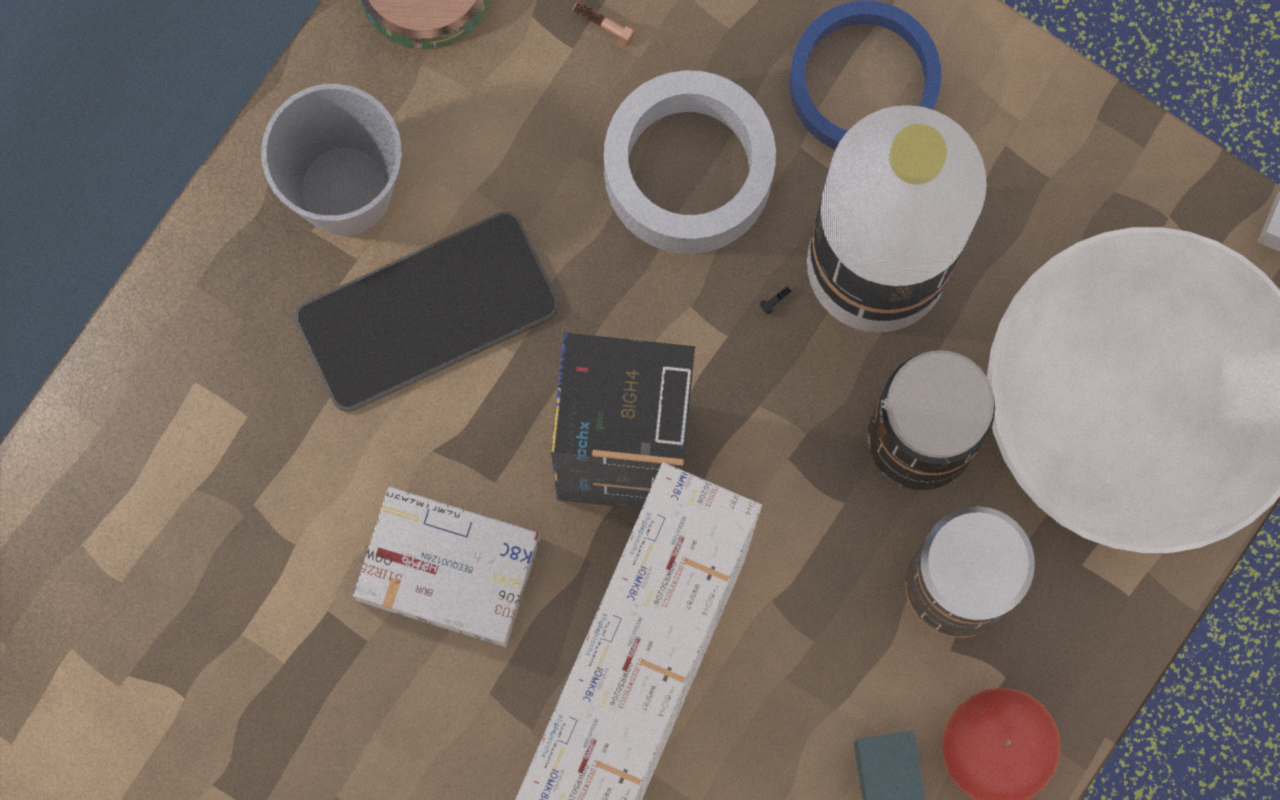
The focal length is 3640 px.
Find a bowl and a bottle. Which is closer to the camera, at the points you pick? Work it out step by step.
Bowl: pixel (1143, 389), depth ≈ 224.0 cm
Bottle: pixel (894, 217), depth ≈ 199.2 cm
Compare the depths: 199.2 < 224.0
Closer to the camera: bottle
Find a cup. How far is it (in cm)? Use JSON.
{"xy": [333, 157], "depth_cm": 225.9}
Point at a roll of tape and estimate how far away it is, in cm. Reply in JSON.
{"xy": [854, 17], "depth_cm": 226.1}
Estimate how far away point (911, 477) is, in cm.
218.3
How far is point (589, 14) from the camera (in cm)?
226.9
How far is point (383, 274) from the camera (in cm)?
224.4
